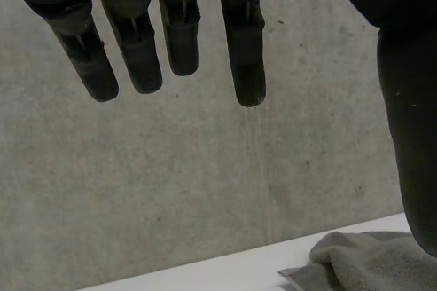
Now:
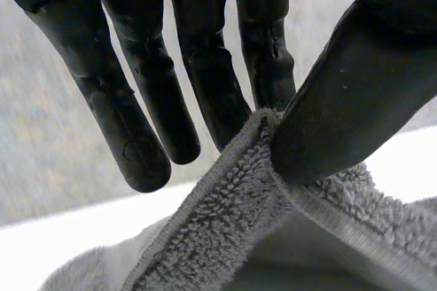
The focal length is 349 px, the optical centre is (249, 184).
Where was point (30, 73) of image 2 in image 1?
[102, 153]
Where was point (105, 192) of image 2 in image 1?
[164, 259]
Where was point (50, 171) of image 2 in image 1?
[115, 240]
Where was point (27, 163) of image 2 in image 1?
[96, 233]
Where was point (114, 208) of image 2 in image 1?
[171, 276]
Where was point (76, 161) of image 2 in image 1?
[138, 231]
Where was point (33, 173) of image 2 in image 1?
[100, 242]
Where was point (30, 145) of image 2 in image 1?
[99, 217]
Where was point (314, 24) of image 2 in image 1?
[369, 90]
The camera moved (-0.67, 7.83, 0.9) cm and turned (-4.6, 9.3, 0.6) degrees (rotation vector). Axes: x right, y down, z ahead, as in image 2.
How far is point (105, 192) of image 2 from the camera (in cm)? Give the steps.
Same point in image 1: (164, 259)
Lens distortion: small
Corrected for the turn = (164, 259) rotated by (4.6, -9.3, -0.6) degrees = (103, 235)
Parallax in y = 235 - 192 = 43 px
Pixels from centre = 235 - 184 = 51 px
Depth = (focal length * move down - pixels from centre * move ahead) / parallax = (349 * 7.83 - 51 * 0.9) / 43 = (2732.67 - 45.9) / 43 = 2686.77 / 43 = 62.5 cm
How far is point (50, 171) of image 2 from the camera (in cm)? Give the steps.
Same point in image 1: (115, 240)
Lens distortion: small
Corrected for the turn = (115, 240) rotated by (4.6, -9.3, -0.6) degrees = (47, 217)
Parallax in y = 217 - 171 = 46 px
Pixels from centre = 217 - 184 = 33 px
Depth = (focal length * move down - pixels from centre * move ahead) / parallax = (349 * 7.83 - 33 * 0.9) / 46 = (2732.67 - 29.7) / 46 = 2702.97 / 46 = 58.8 cm
